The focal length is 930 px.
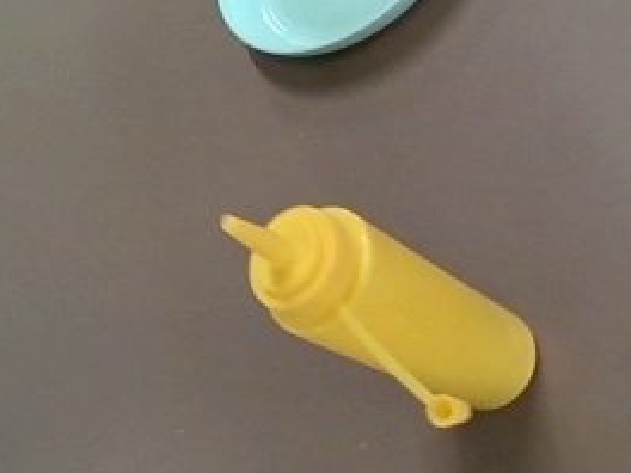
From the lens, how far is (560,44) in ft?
1.510

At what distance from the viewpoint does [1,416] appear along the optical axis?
645 millimetres

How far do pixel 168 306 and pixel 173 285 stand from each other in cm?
1.4

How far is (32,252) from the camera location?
68.8 cm

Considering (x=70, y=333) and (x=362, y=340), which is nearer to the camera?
(x=362, y=340)

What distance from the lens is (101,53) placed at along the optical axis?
72.3 centimetres

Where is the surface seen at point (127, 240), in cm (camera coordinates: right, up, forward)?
(-12.3, -0.2, 62.5)

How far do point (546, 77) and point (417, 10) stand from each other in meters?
0.106

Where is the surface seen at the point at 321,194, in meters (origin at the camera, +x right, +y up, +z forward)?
(0.004, 0.024, 0.529)

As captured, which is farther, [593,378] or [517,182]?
[517,182]

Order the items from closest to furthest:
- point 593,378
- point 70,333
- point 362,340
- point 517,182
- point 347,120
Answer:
point 362,340, point 593,378, point 517,182, point 347,120, point 70,333

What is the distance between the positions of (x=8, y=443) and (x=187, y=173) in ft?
0.708

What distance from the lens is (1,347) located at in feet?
2.209

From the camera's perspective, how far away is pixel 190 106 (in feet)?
2.077

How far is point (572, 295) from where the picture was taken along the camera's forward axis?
0.409 m

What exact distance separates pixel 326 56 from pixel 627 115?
20.7 centimetres

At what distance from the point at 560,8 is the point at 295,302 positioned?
24.6 centimetres

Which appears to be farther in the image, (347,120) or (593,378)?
(347,120)

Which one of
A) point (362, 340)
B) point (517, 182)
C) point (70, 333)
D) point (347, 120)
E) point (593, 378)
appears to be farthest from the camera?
point (70, 333)

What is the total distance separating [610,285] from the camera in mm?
399

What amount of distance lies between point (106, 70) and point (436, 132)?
320mm

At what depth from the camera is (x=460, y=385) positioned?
0.387 m

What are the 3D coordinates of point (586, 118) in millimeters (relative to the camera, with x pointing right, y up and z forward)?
(130, 57, 435)
